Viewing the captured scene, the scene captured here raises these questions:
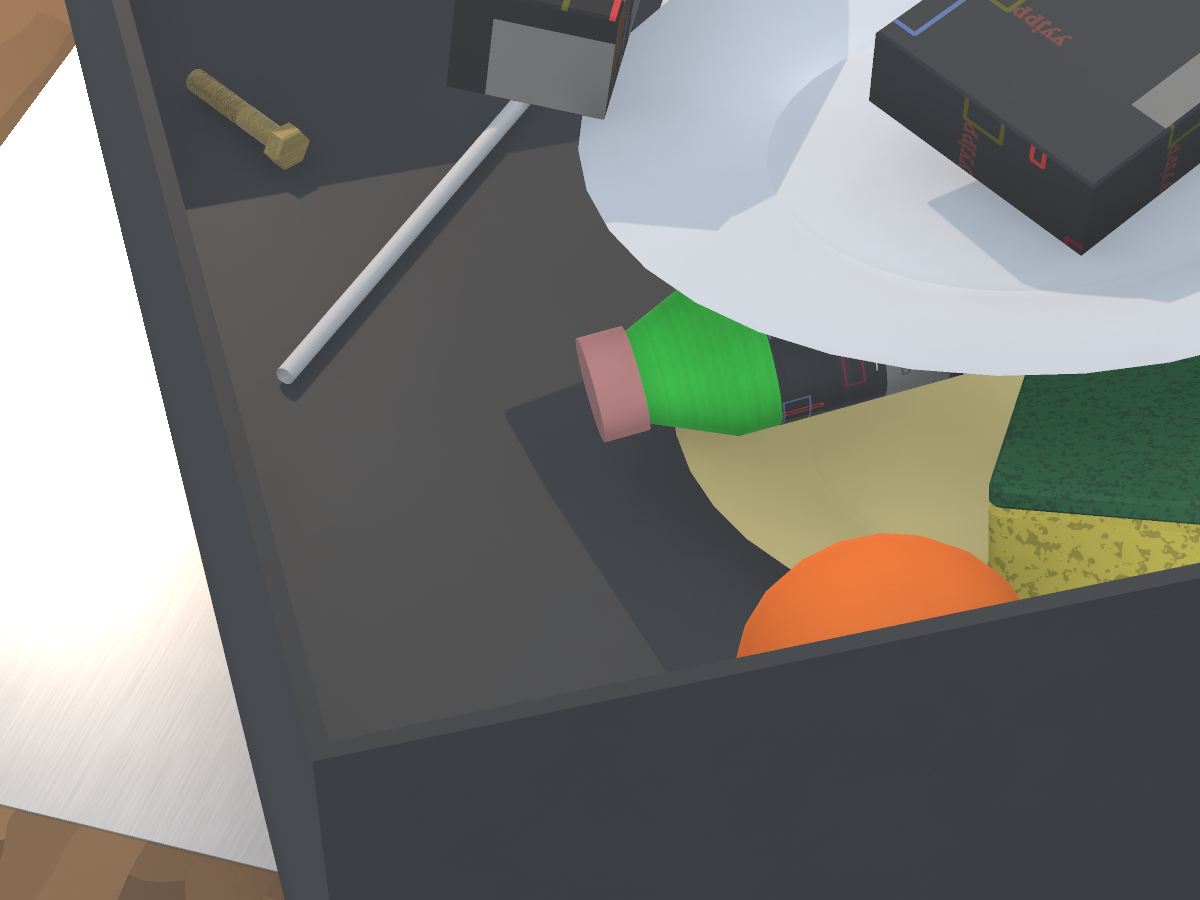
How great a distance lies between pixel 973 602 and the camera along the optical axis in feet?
2.566

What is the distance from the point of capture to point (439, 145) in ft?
3.438

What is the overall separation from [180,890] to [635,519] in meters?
0.173

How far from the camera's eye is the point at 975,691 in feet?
2.197

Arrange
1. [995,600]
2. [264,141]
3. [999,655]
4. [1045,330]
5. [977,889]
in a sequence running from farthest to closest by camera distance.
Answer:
[264,141]
[1045,330]
[995,600]
[977,889]
[999,655]

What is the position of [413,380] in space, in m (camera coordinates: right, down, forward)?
(-0.055, -0.020, 0.965)

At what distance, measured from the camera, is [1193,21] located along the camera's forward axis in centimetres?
89.3

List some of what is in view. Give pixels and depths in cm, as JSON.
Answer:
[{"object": "bolt", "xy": [251, 120], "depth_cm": 104.4}]

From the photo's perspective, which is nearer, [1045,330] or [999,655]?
[999,655]

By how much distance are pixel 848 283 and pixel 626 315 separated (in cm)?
13.1

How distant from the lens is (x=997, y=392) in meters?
0.950

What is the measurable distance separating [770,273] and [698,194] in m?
0.045

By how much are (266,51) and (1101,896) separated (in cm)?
48.2

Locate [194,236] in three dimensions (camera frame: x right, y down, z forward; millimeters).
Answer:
(-126, -66, 1017)

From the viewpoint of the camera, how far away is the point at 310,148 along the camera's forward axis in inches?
41.27

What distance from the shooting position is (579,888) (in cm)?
67.9

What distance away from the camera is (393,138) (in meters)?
1.051

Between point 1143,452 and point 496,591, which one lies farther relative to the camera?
point 496,591
